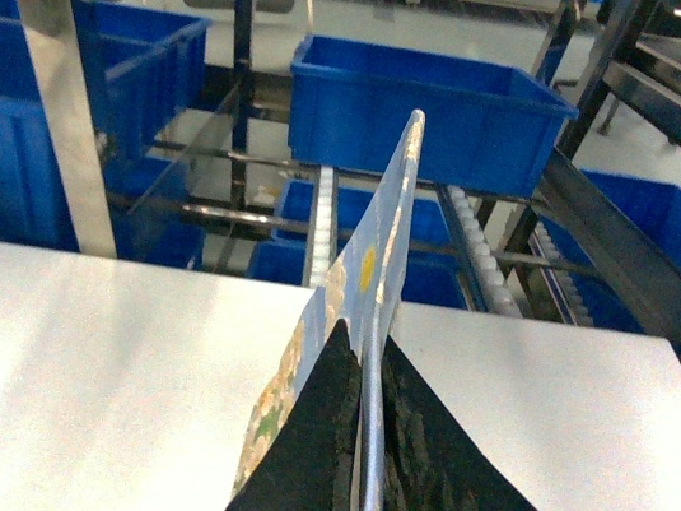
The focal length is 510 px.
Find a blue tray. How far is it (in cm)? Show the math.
Pixel: (495, 121)
Opposite edges: (293, 95), (554, 138)
Size in pixels = sqrt((554 - 293)^2 + (138 - 95)^2) = 265 px
Actual size: about 44.0 cm
Distance from the camera = focal length * actual size / size in pixels = 510 * 44.0 / 265 = 84.7 cm
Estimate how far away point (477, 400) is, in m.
0.432
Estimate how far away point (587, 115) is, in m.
1.036
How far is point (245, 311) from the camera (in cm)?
47.0
